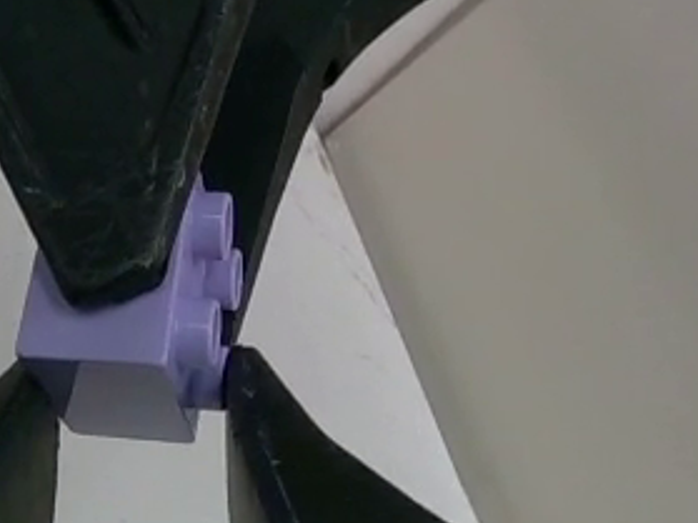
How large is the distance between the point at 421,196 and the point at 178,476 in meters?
0.43

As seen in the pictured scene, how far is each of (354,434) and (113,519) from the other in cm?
24.4

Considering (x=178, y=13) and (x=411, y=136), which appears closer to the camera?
(x=178, y=13)

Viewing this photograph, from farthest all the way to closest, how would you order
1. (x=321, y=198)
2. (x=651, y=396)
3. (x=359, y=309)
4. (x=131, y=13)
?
(x=321, y=198) → (x=359, y=309) → (x=651, y=396) → (x=131, y=13)

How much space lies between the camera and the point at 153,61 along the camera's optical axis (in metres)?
0.13

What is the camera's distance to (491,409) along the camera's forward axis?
2.714 feet

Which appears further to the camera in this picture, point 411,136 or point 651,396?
point 411,136

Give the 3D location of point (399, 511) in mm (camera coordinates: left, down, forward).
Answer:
(-4, 22, 88)

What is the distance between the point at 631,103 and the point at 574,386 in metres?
0.22

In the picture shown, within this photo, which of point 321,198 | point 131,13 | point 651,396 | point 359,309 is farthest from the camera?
point 321,198

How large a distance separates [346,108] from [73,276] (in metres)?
0.91

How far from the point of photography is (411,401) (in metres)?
0.81

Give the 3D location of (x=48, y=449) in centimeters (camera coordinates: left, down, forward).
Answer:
(4.1, 2.6, 13.0)

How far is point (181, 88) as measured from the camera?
0.418ft

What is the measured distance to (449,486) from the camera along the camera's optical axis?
77.6 cm

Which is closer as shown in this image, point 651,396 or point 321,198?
point 651,396

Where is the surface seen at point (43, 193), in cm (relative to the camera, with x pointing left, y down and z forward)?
(3.8, -0.9, 12.0)

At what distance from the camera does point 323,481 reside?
0.09 metres

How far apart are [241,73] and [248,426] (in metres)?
0.09

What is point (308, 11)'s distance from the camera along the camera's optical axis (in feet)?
0.63

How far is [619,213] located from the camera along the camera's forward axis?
0.79m

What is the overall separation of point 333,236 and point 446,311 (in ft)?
0.38

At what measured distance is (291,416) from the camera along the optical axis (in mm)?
114
